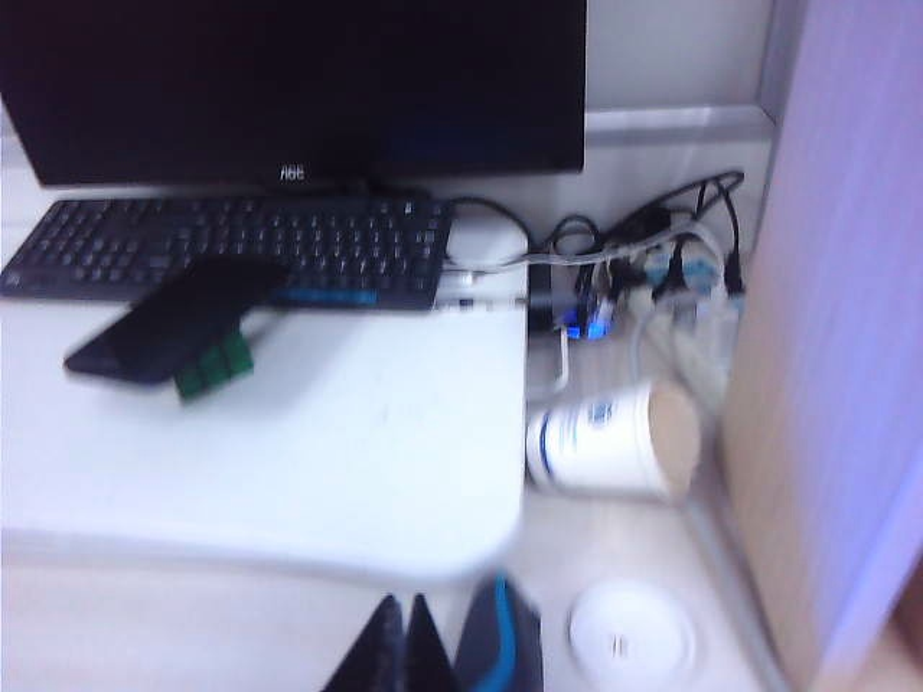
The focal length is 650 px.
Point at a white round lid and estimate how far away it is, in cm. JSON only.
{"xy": [630, 629], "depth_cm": 37.6}
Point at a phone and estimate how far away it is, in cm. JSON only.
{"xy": [175, 322], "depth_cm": 45.5}
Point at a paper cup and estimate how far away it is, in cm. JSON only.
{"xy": [613, 440], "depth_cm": 40.4}
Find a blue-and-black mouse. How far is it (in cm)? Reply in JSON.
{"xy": [498, 640], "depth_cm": 31.9}
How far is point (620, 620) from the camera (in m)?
0.381
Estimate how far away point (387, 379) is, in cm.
49.4
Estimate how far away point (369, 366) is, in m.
0.509
